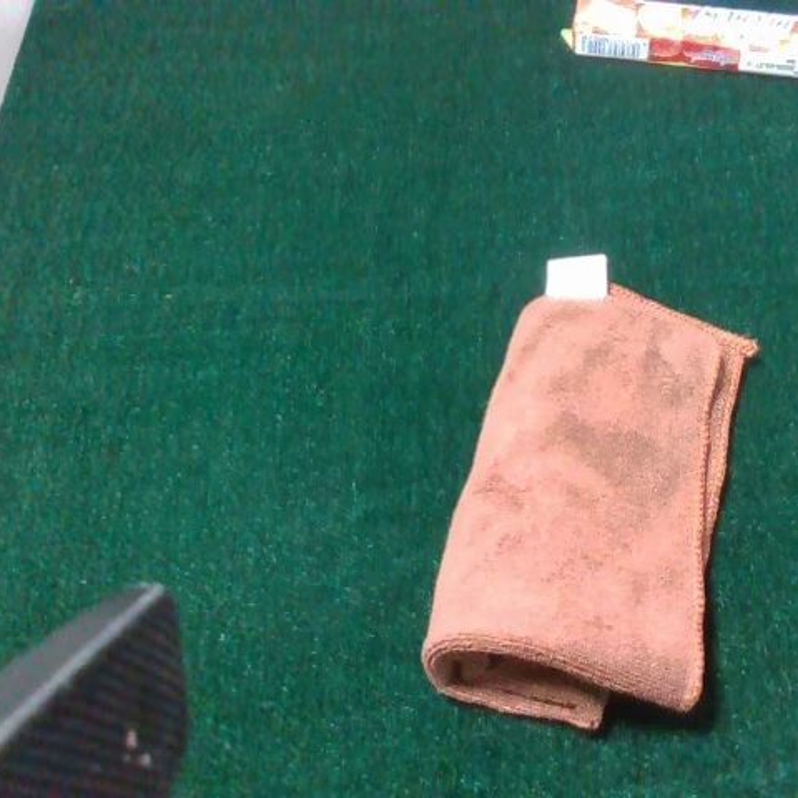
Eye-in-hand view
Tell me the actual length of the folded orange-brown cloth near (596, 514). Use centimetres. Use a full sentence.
The length of the folded orange-brown cloth near (596, 514) is about 17.5 centimetres.
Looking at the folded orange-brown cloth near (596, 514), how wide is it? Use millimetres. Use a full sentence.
The real width of the folded orange-brown cloth near (596, 514) is roughly 97 millimetres.
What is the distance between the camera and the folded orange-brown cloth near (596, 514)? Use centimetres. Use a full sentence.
The depth of the folded orange-brown cloth near (596, 514) is 37.1 centimetres.
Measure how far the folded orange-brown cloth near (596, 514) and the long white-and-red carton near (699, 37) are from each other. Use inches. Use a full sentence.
distance from the folded orange-brown cloth near (596, 514) to the long white-and-red carton near (699, 37) is roughly 11.0 inches
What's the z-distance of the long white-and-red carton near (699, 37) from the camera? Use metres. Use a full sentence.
The range from the camera to the long white-and-red carton near (699, 37) is 0.523 metres.
